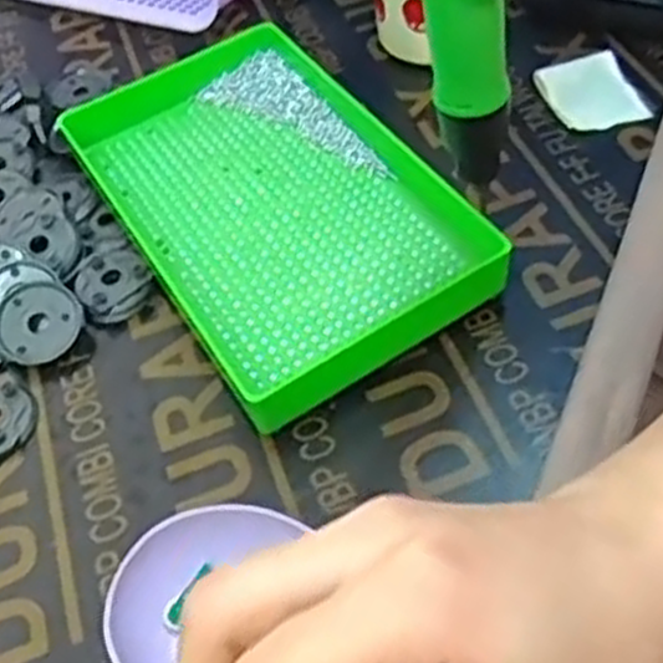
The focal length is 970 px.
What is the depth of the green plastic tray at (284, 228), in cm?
55.0
